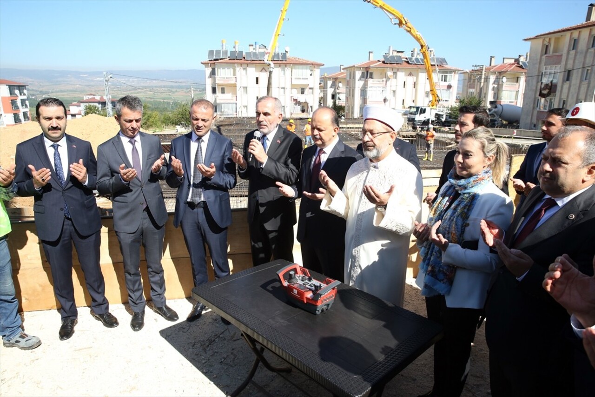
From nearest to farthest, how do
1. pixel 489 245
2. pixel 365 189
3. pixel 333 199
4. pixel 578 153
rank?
1. pixel 578 153
2. pixel 489 245
3. pixel 365 189
4. pixel 333 199

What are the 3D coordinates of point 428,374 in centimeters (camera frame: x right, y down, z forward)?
(97, 131, 276)

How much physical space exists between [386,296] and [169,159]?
2.11 meters

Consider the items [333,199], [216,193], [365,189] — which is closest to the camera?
[365,189]

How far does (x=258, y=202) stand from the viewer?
10.7 feet

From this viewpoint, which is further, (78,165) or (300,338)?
(78,165)

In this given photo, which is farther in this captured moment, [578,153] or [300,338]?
[300,338]

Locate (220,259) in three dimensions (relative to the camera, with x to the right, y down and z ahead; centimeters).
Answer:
(-71, 56, 345)

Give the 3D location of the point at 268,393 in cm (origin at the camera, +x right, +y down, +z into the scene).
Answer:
(-19, 128, 244)

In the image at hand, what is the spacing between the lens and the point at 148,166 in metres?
3.25

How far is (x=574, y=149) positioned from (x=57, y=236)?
3492 millimetres

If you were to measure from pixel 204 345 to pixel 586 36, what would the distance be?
35.8m

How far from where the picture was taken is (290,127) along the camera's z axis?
14.4 m

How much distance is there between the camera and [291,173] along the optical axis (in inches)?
124

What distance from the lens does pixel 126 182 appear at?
3055mm

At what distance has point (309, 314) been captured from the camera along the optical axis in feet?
6.67

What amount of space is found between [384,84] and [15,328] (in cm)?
5039

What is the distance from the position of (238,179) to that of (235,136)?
215 inches

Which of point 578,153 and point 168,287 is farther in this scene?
point 168,287

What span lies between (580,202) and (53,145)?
354 cm

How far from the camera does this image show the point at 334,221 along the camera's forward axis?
118 inches

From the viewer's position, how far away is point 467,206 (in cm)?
208

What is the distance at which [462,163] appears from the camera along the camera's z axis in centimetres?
211
